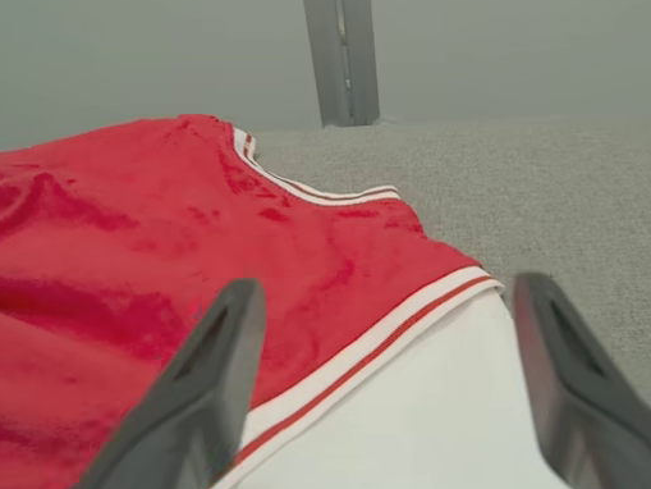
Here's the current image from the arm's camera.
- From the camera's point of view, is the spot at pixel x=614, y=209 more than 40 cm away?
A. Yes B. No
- B.
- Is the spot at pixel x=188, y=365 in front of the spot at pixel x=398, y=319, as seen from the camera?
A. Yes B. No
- A.
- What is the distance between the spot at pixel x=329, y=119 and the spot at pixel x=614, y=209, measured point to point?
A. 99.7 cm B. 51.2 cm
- B.
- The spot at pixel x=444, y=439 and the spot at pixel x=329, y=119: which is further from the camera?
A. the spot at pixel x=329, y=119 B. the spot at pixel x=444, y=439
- A.
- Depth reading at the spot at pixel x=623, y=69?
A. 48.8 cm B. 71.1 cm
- B.
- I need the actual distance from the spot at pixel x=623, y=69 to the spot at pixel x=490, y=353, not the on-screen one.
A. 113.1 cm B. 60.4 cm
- B.
